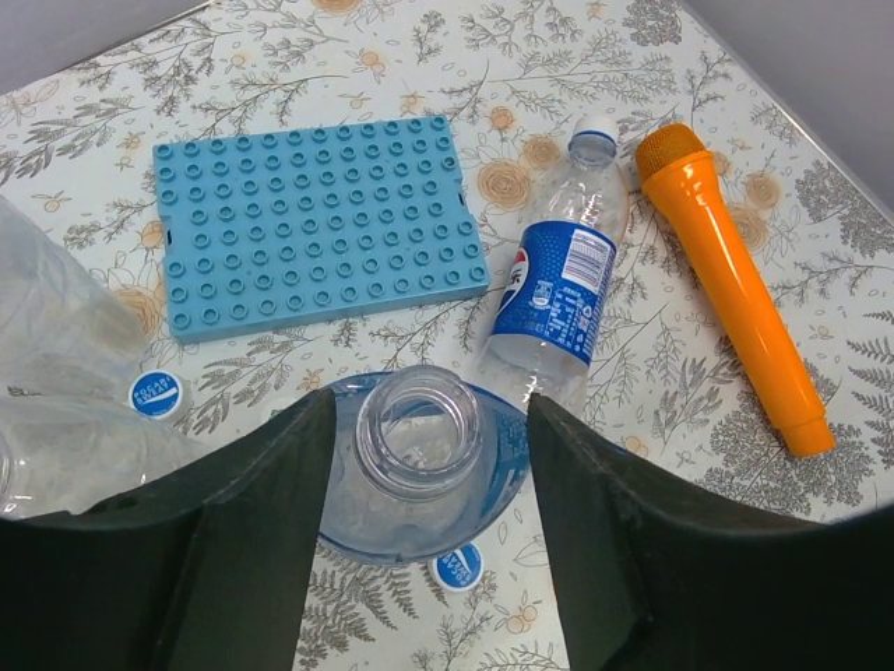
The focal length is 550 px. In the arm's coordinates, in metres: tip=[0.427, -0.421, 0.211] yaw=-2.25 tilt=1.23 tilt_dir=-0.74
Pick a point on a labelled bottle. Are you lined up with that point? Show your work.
Labelled bottle: pixel (538, 350)
Going straight down, the gripper lands at: (428, 410)
Error right in the image: about 0.076 m
Error up in the image: about 0.062 m
Image right, in the arm's axes = (cos(yaw), sin(yaw)) = (cos(-2.25), sin(-2.25)) = (-0.628, -0.778)
Image up, in the arm's axes = (-sin(yaw), cos(yaw)) = (0.778, -0.628)
Move = error right * image right + error up * image up = 0.076 * (-0.628, -0.778) + 0.062 * (0.778, -0.628) = (0.001, -0.098) m
Target = tip + move = (0.427, -0.421) + (0.001, -0.098) = (0.428, -0.519) m
Distance to move = sqrt(0.001^2 + (-0.098)^2) = 0.098 m
Lined up (within 0.02 m)? 0.098 >= 0.02, so no
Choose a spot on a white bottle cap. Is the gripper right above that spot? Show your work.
White bottle cap: pixel (159, 394)
Going straight down, the gripper lands at: (428, 410)
Error right in the image: about -0.127 m
Error up in the image: about 0.040 m
Image right, in the arm's axes = (cos(yaw), sin(yaw)) = (cos(-2.25), sin(-2.25)) = (-0.628, -0.778)
Image up, in the arm's axes = (-sin(yaw), cos(yaw)) = (0.778, -0.628)
Move = error right * image right + error up * image up = -0.127 * (-0.628, -0.778) + 0.040 * (0.778, -0.628) = (0.111, 0.074) m
Target = tip + move = (0.427, -0.421) + (0.111, 0.074) = (0.538, -0.347) m
Distance to move = sqrt(0.111^2 + 0.074^2) = 0.133 m
Lined up (within 0.02 m)? 0.133 >= 0.02, so no
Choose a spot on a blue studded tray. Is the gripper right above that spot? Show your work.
Blue studded tray: pixel (299, 227)
Going straight down, the gripper lands at: (428, 410)
Error right in the image: about -0.059 m
Error up in the image: about 0.145 m
Image right, in the arm's axes = (cos(yaw), sin(yaw)) = (cos(-2.25), sin(-2.25)) = (-0.628, -0.778)
Image up, in the arm's axes = (-sin(yaw), cos(yaw)) = (0.778, -0.628)
Move = error right * image right + error up * image up = -0.059 * (-0.628, -0.778) + 0.145 * (0.778, -0.628) = (0.150, -0.045) m
Target = tip + move = (0.427, -0.421) + (0.150, -0.045) = (0.577, -0.466) m
Distance to move = sqrt(0.150^2 + (-0.045)^2) = 0.157 m
Lined up (within 0.02 m)? 0.157 >= 0.02, so no
